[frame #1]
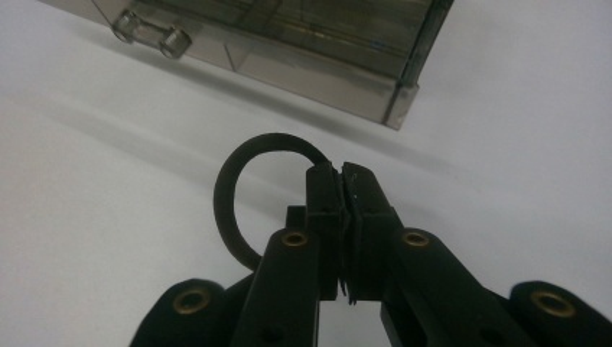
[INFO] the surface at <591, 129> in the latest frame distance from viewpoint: 0.210 metres
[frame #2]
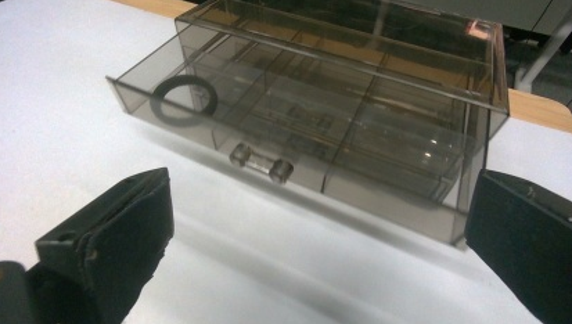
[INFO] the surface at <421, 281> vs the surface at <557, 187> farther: the surface at <557, 187>
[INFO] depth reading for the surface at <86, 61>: 0.369 metres
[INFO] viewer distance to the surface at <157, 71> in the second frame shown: 0.215 metres
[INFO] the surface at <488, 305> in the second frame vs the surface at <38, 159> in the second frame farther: the surface at <38, 159> in the second frame
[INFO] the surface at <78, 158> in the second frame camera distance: 0.269 metres
